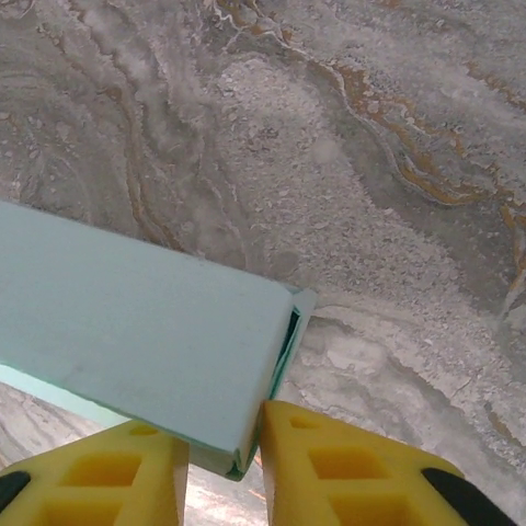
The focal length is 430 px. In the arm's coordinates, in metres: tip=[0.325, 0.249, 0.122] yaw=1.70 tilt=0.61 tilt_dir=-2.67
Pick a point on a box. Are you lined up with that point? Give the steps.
Box: at (67, 307)
Going straight down, the gripper lands at: (225, 425)
Offset right in the picture ≈ -0.033 m
Offset up in the picture ≈ 0.026 m
Picture right, in the arm's axes = (cos(yaw), sin(yaw)) = (cos(1.70), sin(1.70)) = (-0.129, 0.992)
Picture up, in the arm's axes = (-sin(yaw), cos(yaw)) = (-0.992, -0.129)
Move = offset right × picture right + offset up × picture up = -0.033 × (-0.129, 0.992) + 0.026 × (-0.992, -0.129) = (-0.022, -0.036) m
Target = tip + move = (0.325, 0.249) + (-0.022, -0.036) = (0.303, 0.213) m
Length of the move = √((-0.022)² + (-0.036)²) = 0.042 m
Lined up (within 0.02 m)? 0.042 ≥ 0.02, so no
